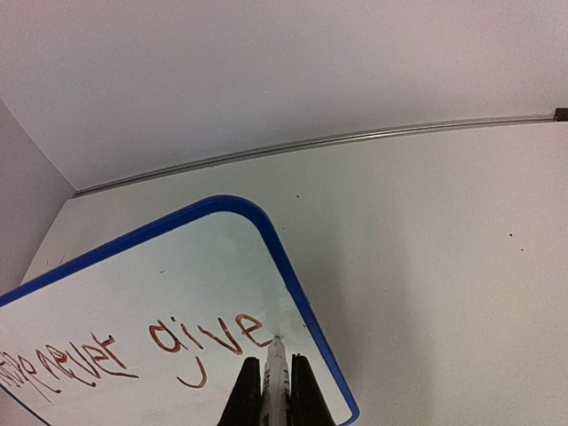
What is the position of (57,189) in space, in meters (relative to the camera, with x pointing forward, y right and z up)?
(0.670, -0.589, 0.066)

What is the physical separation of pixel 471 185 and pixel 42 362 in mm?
470

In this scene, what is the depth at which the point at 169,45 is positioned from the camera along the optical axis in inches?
16.05

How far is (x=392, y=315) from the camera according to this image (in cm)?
27.0

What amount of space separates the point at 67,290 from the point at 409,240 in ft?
1.037

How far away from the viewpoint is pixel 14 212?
542 mm

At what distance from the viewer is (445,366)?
221 mm

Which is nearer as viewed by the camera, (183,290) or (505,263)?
(183,290)

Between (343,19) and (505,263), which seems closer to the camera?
(505,263)

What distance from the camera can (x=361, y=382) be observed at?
23.8 centimetres

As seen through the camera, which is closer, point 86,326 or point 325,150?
point 86,326

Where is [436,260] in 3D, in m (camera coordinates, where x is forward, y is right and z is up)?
(0.290, 0.166, -0.049)

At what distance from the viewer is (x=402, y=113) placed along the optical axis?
449 mm

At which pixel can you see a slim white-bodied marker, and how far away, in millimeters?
[276, 364], 87 millimeters

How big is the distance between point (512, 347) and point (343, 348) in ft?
0.540

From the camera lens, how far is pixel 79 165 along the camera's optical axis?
64.4 centimetres

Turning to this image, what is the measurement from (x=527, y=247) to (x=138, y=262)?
1.174ft

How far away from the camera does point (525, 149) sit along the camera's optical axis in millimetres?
334
